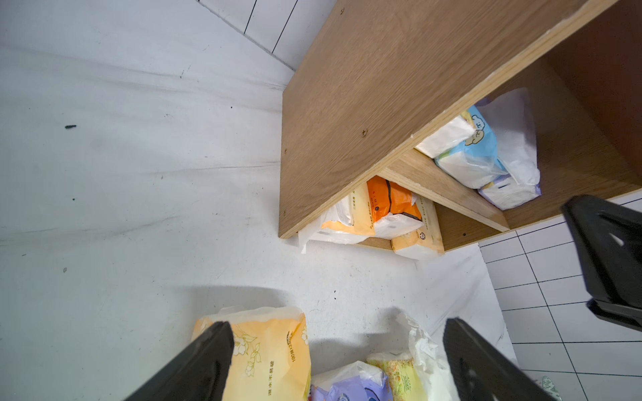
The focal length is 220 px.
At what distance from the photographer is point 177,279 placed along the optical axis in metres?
0.206

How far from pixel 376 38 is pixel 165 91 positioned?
250 millimetres

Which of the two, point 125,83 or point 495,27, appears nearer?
point 495,27

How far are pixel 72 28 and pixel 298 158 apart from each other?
0.862 feet

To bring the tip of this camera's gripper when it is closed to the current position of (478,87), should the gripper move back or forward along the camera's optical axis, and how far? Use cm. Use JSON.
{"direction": "forward", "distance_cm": 3.1}

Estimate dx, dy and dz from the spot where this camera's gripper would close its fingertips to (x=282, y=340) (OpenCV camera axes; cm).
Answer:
(-4.2, 6.6, 10.6)

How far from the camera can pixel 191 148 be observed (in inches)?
10.34

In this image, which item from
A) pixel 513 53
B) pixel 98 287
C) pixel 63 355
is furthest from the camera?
pixel 98 287

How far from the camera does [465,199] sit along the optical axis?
27.5 cm

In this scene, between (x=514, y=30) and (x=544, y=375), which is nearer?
(x=514, y=30)

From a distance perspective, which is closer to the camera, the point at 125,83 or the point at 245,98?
the point at 125,83

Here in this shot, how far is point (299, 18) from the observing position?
41.3 centimetres

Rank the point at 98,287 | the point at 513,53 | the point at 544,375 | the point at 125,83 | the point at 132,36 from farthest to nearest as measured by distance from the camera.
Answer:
the point at 544,375
the point at 132,36
the point at 125,83
the point at 98,287
the point at 513,53

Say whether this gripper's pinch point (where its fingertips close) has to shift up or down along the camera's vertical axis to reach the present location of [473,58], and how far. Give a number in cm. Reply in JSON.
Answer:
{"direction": "up", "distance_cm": 12.9}

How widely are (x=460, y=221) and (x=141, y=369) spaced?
0.465 m

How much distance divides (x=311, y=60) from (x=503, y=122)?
272 millimetres

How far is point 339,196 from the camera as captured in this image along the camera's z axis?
0.214 metres

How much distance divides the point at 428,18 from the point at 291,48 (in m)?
0.363

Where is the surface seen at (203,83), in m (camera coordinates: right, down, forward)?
(-0.173, -0.151, 0.309)

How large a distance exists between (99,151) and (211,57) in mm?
206

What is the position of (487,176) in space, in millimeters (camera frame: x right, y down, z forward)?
(189, -27, 269)

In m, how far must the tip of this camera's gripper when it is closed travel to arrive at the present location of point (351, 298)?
0.244

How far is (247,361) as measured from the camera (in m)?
0.173

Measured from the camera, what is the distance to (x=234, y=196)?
0.893ft

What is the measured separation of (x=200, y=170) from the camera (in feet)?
0.848

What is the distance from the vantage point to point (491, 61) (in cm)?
12.3

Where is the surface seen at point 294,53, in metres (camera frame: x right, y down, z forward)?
(-0.072, -0.283, 0.462)
